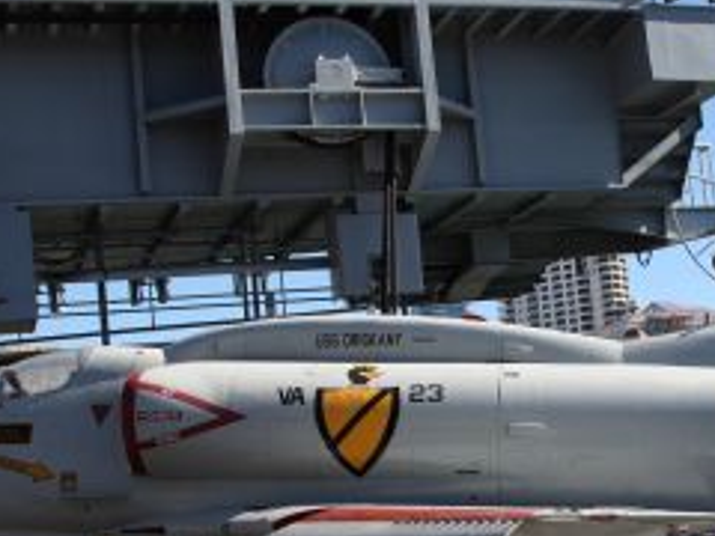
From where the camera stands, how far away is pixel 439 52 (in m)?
16.4

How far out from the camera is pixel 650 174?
693 inches

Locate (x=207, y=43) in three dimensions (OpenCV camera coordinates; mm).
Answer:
(-1743, -2640, 15834)

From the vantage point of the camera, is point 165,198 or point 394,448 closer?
point 394,448

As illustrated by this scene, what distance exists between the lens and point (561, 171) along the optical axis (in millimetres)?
16292

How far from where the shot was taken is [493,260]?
61.0 feet

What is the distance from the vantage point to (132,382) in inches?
487

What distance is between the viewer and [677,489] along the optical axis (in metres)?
11.8

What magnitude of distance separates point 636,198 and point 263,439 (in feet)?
26.0

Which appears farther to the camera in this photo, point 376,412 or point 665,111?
point 665,111

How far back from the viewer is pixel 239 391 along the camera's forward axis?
12.0 metres

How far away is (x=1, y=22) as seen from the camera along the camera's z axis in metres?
15.3

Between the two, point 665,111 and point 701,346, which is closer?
point 701,346

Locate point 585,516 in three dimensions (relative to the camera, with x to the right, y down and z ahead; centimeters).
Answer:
(189, 206, 1034)

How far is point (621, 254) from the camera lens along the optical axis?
19.4 meters

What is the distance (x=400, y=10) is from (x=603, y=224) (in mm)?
4401

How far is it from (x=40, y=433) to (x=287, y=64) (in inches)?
210

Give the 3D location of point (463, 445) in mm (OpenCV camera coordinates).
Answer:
(980, 1642, 11721)

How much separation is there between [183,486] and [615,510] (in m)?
4.12

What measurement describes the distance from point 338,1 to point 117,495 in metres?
6.25

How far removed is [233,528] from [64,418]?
2.15 metres
